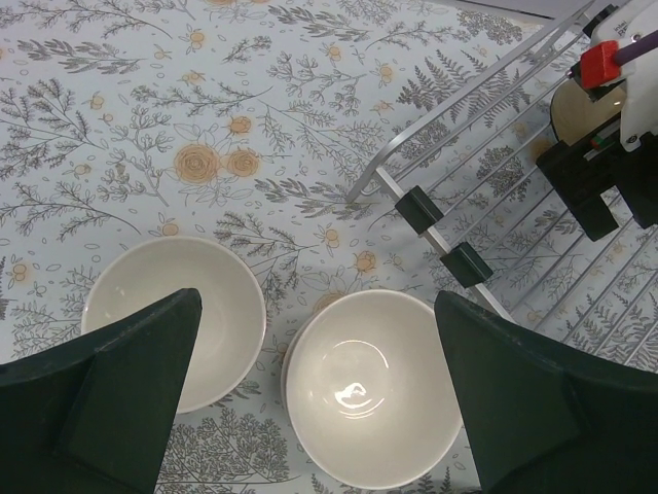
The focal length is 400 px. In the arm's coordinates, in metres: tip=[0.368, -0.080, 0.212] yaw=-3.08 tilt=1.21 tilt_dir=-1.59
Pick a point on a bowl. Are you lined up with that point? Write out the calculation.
Bowl: pixel (160, 267)
Where the gripper would land if it went straight down: (275, 347)
Offset right in the image ≈ -0.088 m
Offset up in the image ≈ 0.052 m
Image right, in the arm's axes = (cos(yaw), sin(yaw)) = (cos(-3.08), sin(-3.08)) = (-0.998, -0.062)
Image up, in the arm's axes = (-sin(yaw), cos(yaw)) = (0.062, -0.998)
Move = offset right × image right + offset up × image up = -0.088 × (-0.998, -0.062) + 0.052 × (0.062, -0.998) = (0.091, -0.046) m
New position = tip + move = (0.368, -0.080) + (0.091, -0.046) = (0.459, -0.126) m
Length of the move = √(0.091² + (-0.046)²) = 0.102 m
Lined up (within 0.02 m)? 0.102 ≥ 0.02, so no
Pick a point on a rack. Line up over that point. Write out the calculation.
Rack: pixel (577, 290)
Where the gripper would land if it went straight down: (275, 347)
Offset right in the image ≈ 0.288 m
Offset up in the image ≈ 0.056 m
Image right, in the arm's axes = (cos(yaw), sin(yaw)) = (cos(-3.08), sin(-3.08)) = (-0.998, -0.062)
Image up, in the arm's axes = (-sin(yaw), cos(yaw)) = (0.062, -0.998)
Move = offset right × image right + offset up × image up = 0.288 × (-0.998, -0.062) + 0.056 × (0.062, -0.998) = (-0.284, -0.074) m
New position = tip + move = (0.368, -0.080) + (-0.284, -0.074) = (0.084, -0.154) m
Length of the move = √((-0.284)² + (-0.074)²) = 0.293 m
Lined up before moving (within 0.02 m)? 0.293 ≥ 0.02, so no
